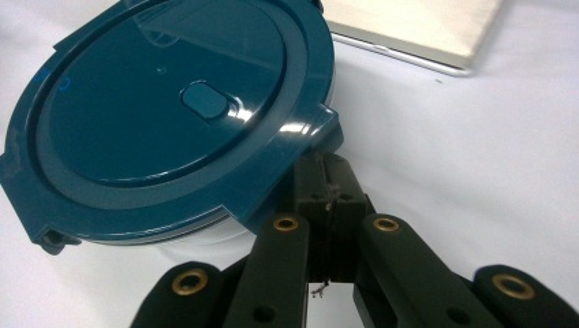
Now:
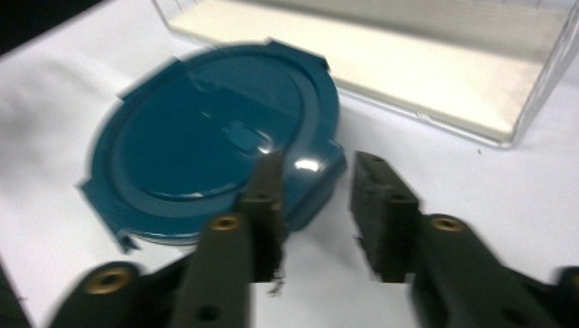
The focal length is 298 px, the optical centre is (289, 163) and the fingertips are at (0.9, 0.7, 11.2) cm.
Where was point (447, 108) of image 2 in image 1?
[406, 36]
